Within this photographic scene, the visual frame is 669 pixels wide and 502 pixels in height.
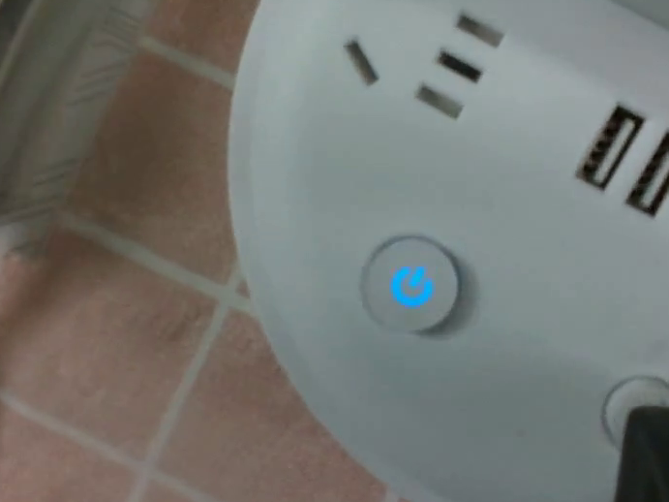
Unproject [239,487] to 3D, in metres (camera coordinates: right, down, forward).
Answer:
(-0.020, 0.050, 0.186)

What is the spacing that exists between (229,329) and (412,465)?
5.1 cm

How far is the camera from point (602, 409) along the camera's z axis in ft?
0.487

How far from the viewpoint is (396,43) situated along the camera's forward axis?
0.150 meters

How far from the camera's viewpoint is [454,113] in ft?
0.491

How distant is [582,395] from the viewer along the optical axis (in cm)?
14.9

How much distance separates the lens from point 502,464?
15.2 centimetres

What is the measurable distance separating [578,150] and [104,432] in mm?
114

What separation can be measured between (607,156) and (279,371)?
0.080m

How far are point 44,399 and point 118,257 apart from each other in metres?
0.035

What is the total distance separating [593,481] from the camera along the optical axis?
150 millimetres

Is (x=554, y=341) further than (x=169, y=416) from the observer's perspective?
No

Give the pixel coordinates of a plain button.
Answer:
(633,403)

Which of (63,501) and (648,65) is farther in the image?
(63,501)

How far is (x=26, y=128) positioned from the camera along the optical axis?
0.179m

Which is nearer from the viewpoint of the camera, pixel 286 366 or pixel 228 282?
pixel 286 366

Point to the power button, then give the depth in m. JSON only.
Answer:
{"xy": [410, 287], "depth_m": 0.150}

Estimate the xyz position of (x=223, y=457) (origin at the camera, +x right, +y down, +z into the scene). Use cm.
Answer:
(-2.4, 4.4, 18.6)

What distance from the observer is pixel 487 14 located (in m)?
0.148
